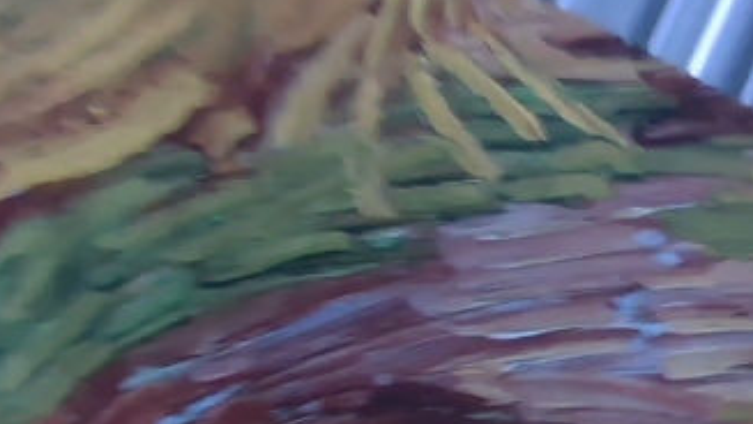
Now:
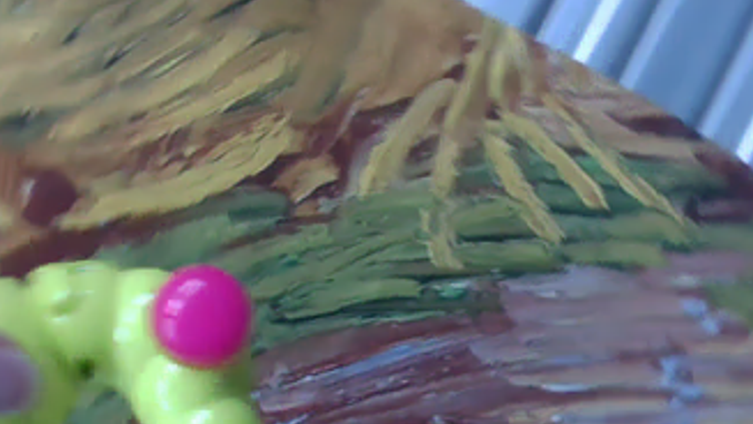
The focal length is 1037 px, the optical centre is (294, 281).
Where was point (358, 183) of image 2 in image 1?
[277, 133]
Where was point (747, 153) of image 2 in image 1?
[699, 67]
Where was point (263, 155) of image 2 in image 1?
[176, 111]
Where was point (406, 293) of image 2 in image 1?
[337, 247]
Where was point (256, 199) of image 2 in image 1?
[172, 158]
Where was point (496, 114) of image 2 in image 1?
[420, 47]
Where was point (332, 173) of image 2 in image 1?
[250, 125]
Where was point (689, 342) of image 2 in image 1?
[648, 277]
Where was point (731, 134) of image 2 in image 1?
[681, 48]
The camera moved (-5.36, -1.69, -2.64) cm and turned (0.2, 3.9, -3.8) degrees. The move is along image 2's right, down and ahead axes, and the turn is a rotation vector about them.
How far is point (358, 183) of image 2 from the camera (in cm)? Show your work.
Same point in image 1: (277, 133)
Lens distortion: small
With the camera's turn undone = (277, 133) rotated by (-0.2, -3.9, 3.8) degrees = (216, 133)
Shift in x = 216 − 358 = -142 px
Pixels from centre = 216 − 294 = -78 px
Depth = (focal length × move right − pixels from centre × move ahead) / shift = (1037 × (-5.36) − (-78) × (-2.64)) / (-142) = (-5558.32 − 205.92) / (-142) = -5764.24 / (-142) = 40.6 cm
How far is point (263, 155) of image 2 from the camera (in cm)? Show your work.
Same point in image 1: (176, 111)
Lens distortion: small
With the camera's turn undone = (176, 111) rotated by (-0.2, -3.9, 3.8) degrees = (116, 103)
Shift in x = 116 − 263 = -147 px
Pixels from centre = 116 − 294 = -178 px
Depth = (focal length × move right − pixels from centre × move ahead) / shift = (1037 × (-5.36) − (-178) × (-2.64)) / (-147) = (-5558.32 − 469.92) / (-147) = -6028.24 / (-147) = 41.0 cm
